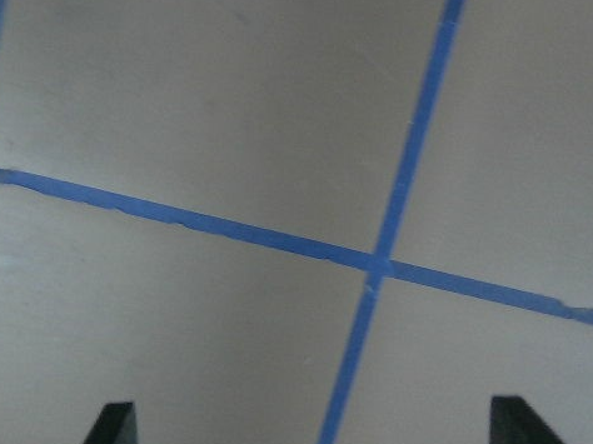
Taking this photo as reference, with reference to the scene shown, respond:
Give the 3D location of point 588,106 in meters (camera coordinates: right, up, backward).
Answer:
(0.158, 0.062, -0.317)

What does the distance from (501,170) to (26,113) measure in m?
0.264

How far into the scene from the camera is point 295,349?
0.340 metres

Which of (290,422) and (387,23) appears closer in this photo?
(387,23)

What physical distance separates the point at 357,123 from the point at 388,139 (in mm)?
19

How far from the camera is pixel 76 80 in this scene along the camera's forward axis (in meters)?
0.309

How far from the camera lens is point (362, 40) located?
1.011 ft

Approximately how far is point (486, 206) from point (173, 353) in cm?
19.7

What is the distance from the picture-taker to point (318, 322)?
0.337 m

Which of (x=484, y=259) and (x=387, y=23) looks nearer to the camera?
(x=387, y=23)

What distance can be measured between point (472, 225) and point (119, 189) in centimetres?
19.9

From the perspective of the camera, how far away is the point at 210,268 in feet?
1.084

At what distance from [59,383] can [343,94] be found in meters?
0.237

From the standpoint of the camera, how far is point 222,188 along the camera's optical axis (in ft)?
1.056

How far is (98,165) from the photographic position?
0.318 metres

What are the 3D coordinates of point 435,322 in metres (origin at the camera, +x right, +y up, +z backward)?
(0.080, -0.057, -0.338)

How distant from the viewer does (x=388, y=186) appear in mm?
323

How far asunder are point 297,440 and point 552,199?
0.203 m

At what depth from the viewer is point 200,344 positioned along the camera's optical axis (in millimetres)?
339

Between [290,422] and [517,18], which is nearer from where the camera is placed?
[517,18]

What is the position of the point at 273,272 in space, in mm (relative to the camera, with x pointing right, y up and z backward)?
(-13, -29, -331)
